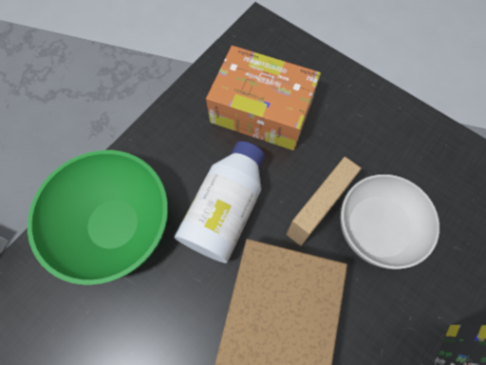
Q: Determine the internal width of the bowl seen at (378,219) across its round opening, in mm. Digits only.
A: 82
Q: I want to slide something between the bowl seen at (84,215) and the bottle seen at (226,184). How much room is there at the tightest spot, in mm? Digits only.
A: 11
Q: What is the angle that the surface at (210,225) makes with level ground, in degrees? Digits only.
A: 6
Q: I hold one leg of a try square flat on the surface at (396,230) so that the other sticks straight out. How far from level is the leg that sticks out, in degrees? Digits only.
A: 90
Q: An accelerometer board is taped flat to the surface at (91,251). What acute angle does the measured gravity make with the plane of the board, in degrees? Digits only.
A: 54
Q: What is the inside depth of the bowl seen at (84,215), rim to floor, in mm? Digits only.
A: 38
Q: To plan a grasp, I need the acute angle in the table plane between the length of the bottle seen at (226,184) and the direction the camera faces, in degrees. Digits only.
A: 26
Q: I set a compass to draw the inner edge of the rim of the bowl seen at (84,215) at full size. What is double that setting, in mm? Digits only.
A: 112
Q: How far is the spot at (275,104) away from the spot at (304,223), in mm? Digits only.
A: 119
